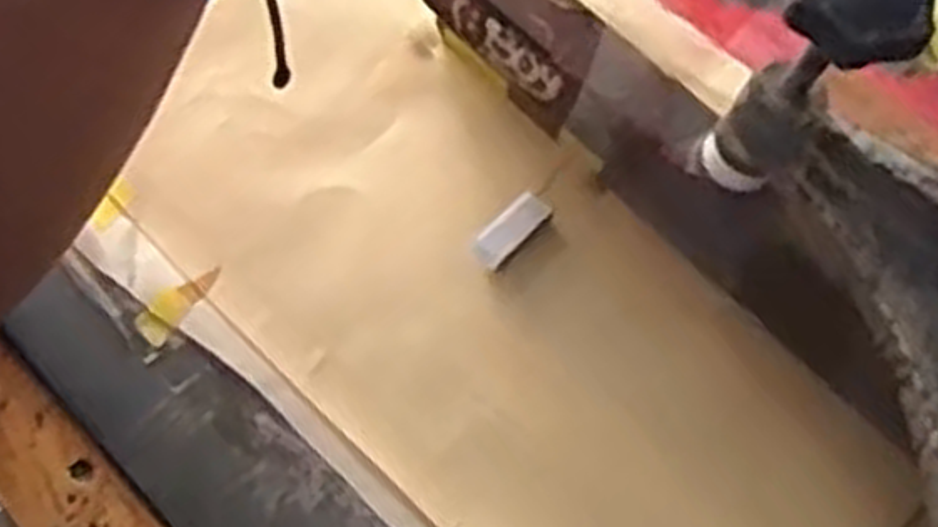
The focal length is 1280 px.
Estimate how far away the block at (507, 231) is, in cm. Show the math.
Edge pixels: (479, 261), (542, 198)
Real size ≈ 3.1 cm
Apparent size = √((542 - 479)² + (261 - 198)²) = 89 px
Depth = focal length × real size / apparent size = 1280 × 3.1 / 89 = 44.6 cm
